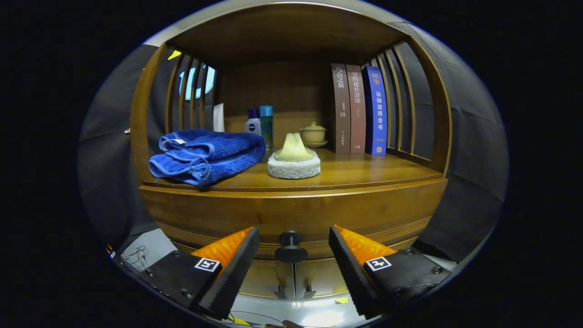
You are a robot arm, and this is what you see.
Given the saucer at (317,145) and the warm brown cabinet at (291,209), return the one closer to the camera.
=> The warm brown cabinet is nearer the lens.
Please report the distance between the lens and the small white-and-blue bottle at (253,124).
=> Its depth is about 40.9 cm.
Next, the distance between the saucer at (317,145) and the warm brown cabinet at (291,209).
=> About 28.3 cm.
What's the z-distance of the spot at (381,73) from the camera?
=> The spot at (381,73) sits about 27.6 cm away.
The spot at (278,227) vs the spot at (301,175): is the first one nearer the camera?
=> yep
